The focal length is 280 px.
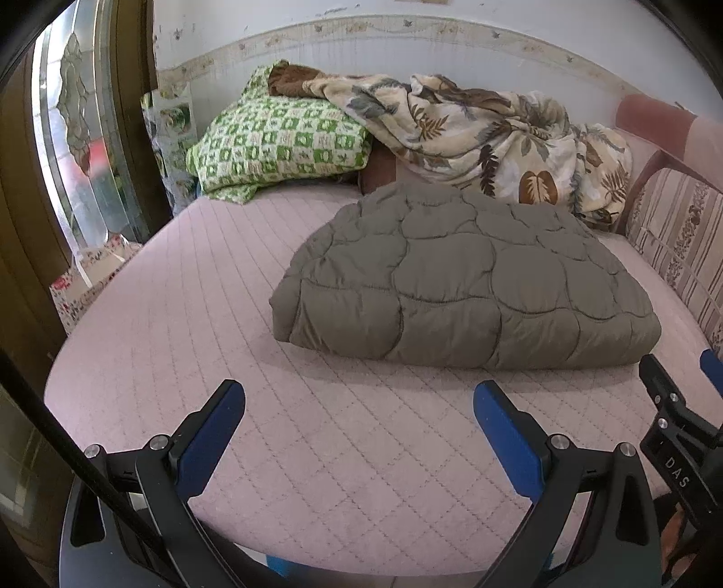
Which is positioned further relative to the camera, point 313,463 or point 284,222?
point 284,222

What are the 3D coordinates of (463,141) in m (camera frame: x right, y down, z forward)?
(0.260, -0.404, 0.578)

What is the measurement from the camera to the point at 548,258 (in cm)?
27.3

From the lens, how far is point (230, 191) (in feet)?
2.212

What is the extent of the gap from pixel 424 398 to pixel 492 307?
113mm

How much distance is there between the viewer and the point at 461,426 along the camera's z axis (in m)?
0.240

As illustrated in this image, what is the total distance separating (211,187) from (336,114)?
0.406 m

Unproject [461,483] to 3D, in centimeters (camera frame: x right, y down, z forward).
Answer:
(9.0, 16.0, 19.7)

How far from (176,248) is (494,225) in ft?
2.045

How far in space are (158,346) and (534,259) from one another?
0.499m

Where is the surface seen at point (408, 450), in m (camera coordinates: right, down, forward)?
(0.044, 0.135, 0.226)

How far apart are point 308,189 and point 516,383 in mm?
654

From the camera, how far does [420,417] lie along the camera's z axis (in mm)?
252

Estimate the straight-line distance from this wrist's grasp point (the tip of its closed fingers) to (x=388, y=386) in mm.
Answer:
162

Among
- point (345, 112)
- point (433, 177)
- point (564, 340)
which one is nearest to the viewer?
point (564, 340)

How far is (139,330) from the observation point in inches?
13.32

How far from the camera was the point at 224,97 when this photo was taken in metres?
0.773

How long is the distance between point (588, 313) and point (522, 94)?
796 millimetres

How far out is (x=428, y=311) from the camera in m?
0.247

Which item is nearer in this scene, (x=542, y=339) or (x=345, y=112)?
(x=542, y=339)

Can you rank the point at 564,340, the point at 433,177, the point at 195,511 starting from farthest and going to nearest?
the point at 433,177 > the point at 564,340 > the point at 195,511

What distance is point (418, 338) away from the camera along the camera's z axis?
249 mm

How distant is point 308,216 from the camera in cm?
58.7

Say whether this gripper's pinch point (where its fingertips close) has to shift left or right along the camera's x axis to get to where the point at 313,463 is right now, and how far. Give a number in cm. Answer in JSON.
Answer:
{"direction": "left", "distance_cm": 4.2}

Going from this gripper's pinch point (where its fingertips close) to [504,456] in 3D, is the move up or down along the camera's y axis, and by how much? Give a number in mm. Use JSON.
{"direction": "down", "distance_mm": 19}

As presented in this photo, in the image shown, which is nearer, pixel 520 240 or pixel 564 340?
pixel 564 340

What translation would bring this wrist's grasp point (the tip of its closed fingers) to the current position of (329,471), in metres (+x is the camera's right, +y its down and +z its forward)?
(-0.027, 0.115, 0.082)
